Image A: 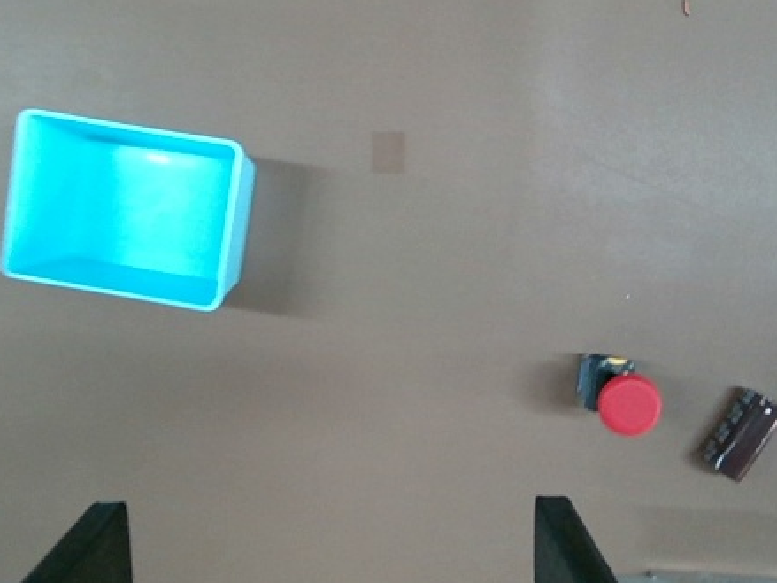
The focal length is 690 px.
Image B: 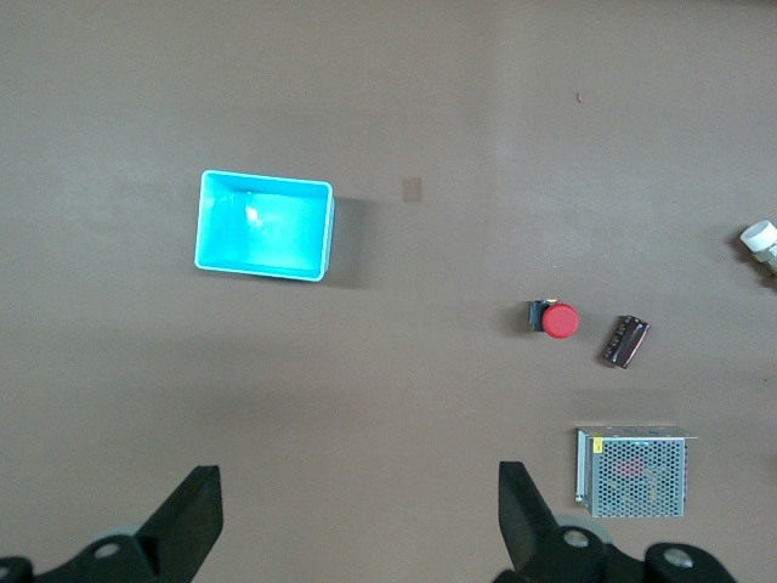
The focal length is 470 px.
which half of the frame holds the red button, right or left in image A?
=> Right
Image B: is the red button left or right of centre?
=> Right
